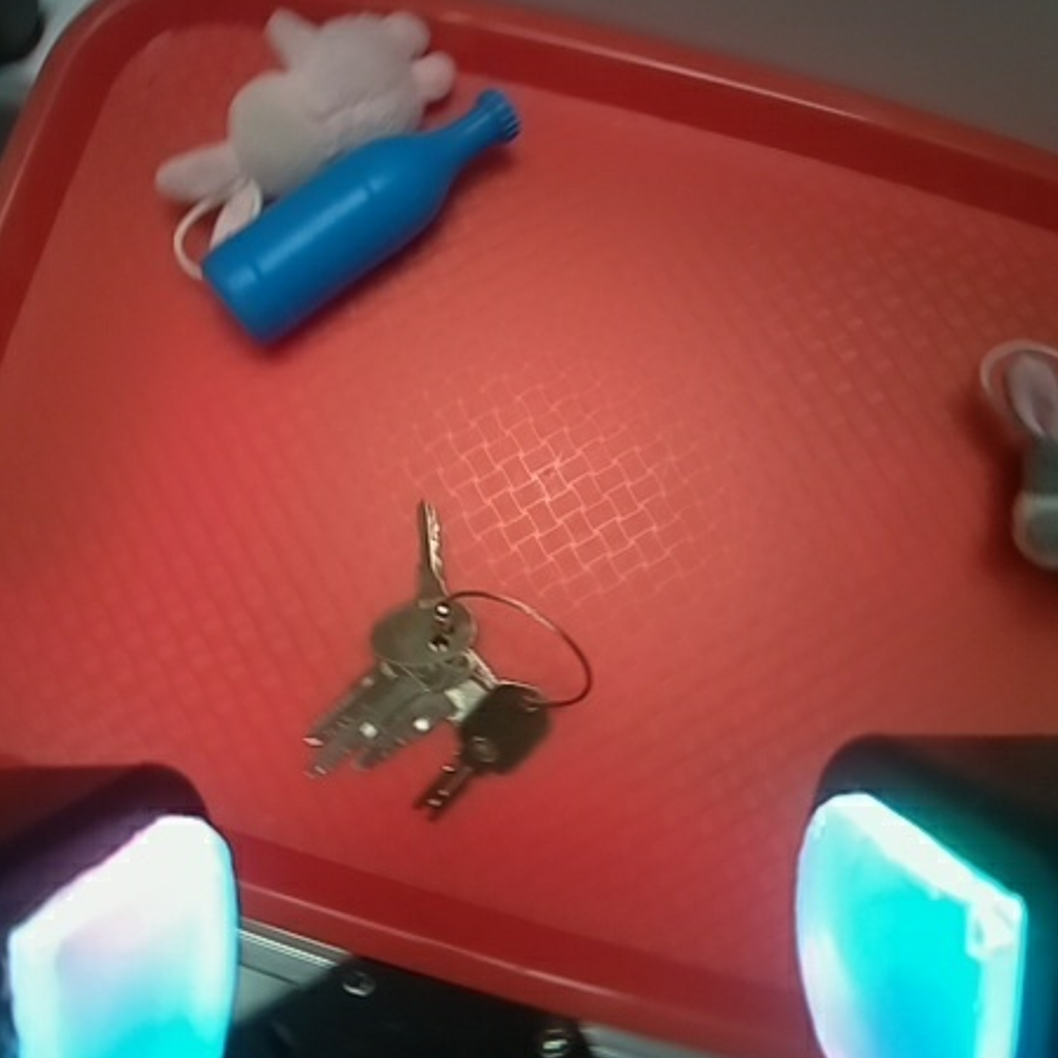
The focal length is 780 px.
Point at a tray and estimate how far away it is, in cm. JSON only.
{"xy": [668, 365], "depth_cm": 25.9}
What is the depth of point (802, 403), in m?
0.258
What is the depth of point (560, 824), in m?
0.242
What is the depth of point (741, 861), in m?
0.240
